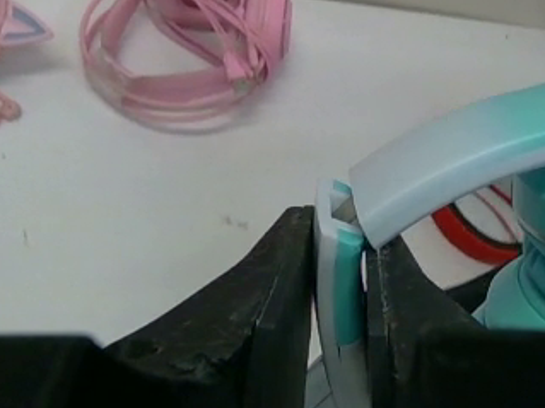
In this image, the depth of the surface at (535, 195) is roughly 0.12 metres.
Comparing the surface at (291, 371) and the surface at (26, 267), the more distant object is the surface at (26, 267).
Measured from the camera, the closer of the surface at (234, 26) and the surface at (272, 362) is the surface at (272, 362).
Between the surface at (265, 273) and the surface at (96, 297), the one that comes first in depth is the surface at (265, 273).
The surface at (272, 362) and the surface at (265, 273) are 0.02 metres apart.
